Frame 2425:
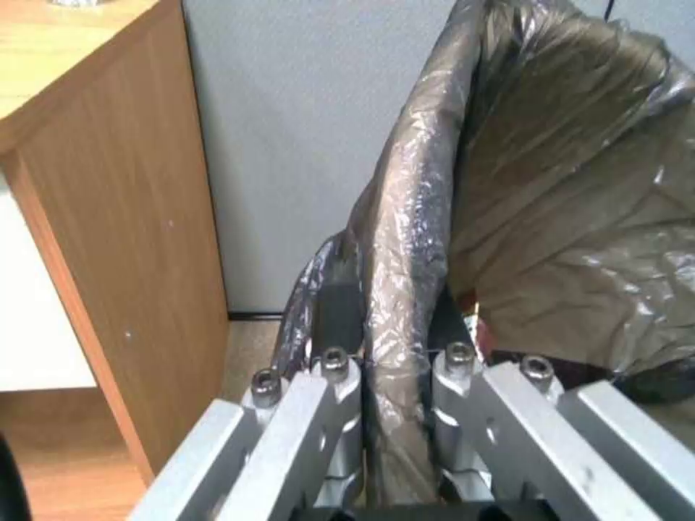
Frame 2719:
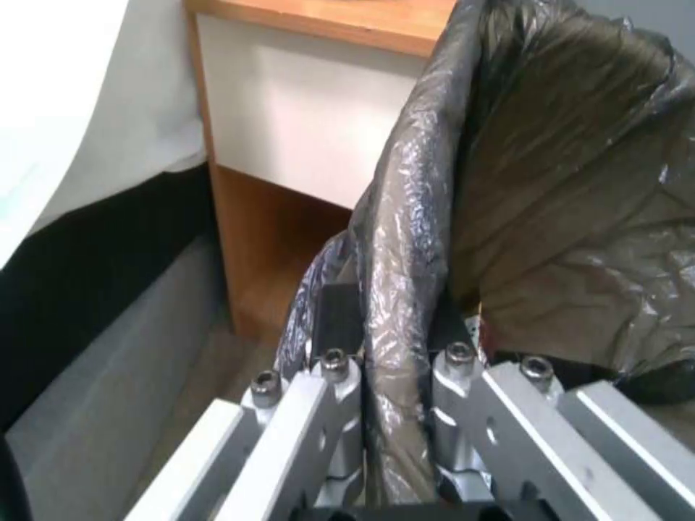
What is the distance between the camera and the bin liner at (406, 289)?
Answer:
Around 10.6 centimetres.
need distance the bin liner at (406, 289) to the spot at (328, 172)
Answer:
Around 33.9 centimetres.
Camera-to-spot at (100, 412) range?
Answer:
Around 42.9 centimetres.
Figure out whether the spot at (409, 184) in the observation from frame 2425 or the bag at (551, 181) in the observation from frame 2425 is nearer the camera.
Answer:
The spot at (409, 184) in the observation from frame 2425.
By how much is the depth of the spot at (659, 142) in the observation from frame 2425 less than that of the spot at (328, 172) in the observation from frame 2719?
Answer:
25.5 centimetres.
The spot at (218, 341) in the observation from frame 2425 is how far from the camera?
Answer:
Around 61.6 centimetres.
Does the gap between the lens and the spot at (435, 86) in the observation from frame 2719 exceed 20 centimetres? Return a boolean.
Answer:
False
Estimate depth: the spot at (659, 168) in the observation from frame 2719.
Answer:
Around 18.2 centimetres.
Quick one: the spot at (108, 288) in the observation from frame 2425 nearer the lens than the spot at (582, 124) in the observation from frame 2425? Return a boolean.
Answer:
False
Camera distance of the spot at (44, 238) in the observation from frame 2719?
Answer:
Around 33.8 centimetres.
